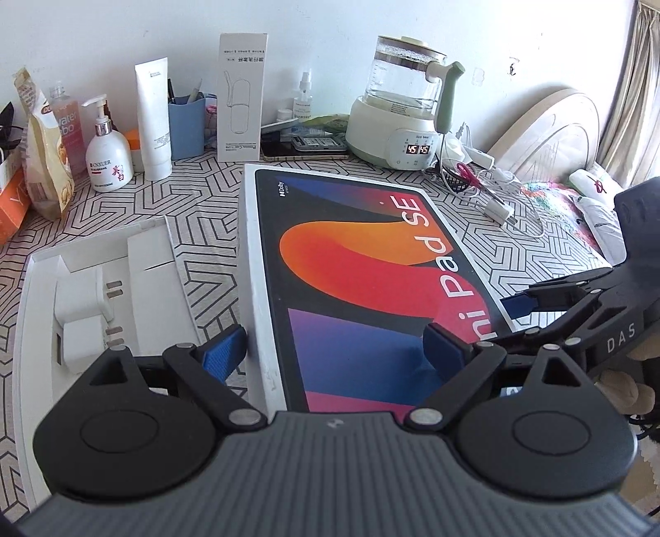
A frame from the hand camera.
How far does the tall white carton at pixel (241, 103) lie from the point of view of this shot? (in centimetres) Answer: 41.5 centimetres
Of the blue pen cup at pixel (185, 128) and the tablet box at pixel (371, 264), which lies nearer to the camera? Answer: the tablet box
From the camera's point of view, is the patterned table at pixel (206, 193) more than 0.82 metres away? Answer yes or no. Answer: no
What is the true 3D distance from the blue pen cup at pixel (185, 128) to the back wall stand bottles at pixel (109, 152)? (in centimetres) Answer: 13.7 centimetres
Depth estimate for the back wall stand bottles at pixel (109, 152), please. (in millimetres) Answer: 338 millimetres
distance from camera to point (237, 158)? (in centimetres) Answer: 47.3 centimetres
